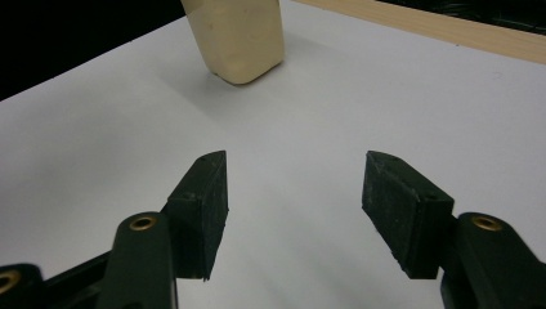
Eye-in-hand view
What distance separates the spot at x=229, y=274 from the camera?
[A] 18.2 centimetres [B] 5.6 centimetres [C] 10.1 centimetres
[A]

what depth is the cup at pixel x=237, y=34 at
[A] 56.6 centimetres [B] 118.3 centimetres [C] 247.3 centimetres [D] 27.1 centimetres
[D]

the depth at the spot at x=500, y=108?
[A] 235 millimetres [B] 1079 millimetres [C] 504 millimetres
[A]

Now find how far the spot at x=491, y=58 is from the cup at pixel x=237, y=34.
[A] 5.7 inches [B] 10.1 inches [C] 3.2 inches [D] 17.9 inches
[B]

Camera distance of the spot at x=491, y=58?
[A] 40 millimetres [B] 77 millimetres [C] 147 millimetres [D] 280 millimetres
[D]

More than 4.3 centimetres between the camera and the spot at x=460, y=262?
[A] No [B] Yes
[B]

